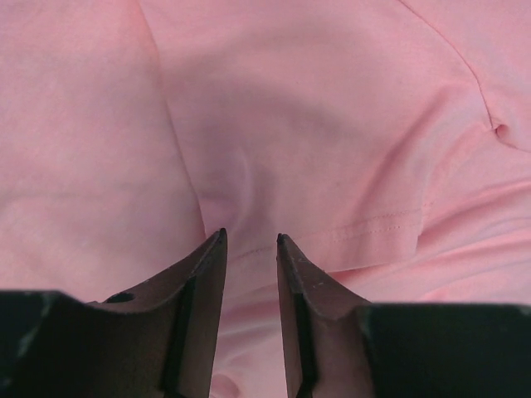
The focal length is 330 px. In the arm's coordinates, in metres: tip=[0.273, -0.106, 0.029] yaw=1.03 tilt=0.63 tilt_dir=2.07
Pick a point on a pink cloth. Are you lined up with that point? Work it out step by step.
Pink cloth: at (360, 128)
Spot straight below the gripper: (240, 223)
Error right in the picture ≈ 0.064 m
Error up in the picture ≈ 0.047 m
Picture right, in the arm's axes = (cos(yaw), sin(yaw)) = (cos(1.03), sin(1.03)) = (0.515, 0.857)
Picture up, in the arm's axes = (-sin(yaw), cos(yaw)) = (-0.857, 0.515)
Move = error right × picture right + error up × picture up = 0.064 × (0.515, 0.857) + 0.047 × (-0.857, 0.515) = (-0.007, 0.079) m
Goal = tip + move = (0.273, -0.106) + (-0.007, 0.079) = (0.266, -0.027) m
Distance to move = √((-0.007)² + 0.079²) = 0.079 m
Lined up (within 0.02 m)? 0.079 ≥ 0.02, so no
